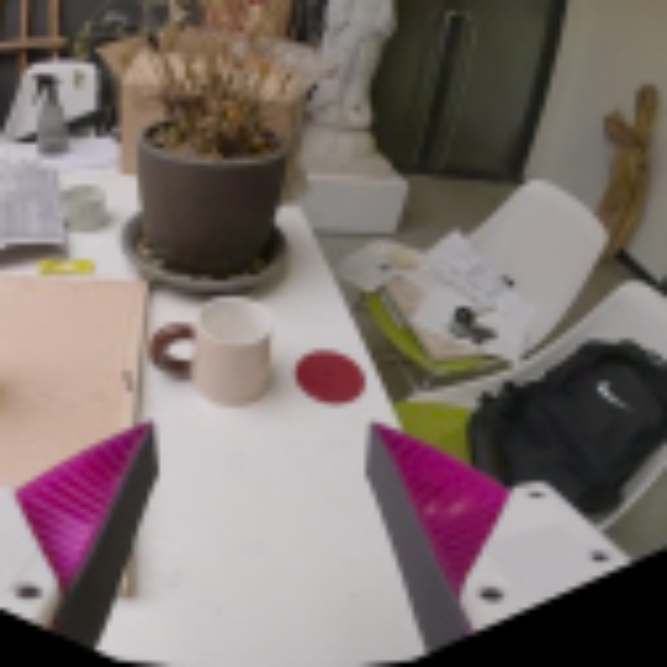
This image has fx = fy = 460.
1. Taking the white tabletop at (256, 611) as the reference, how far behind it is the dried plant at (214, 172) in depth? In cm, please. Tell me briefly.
It's 19.3 centimeters farther away.
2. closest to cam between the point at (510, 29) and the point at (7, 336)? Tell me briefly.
The point at (7, 336) sits closer.
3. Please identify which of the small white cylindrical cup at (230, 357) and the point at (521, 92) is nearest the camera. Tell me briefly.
I'd say the small white cylindrical cup at (230, 357).
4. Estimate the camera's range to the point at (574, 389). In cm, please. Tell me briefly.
Estimated at 84.7 centimeters.
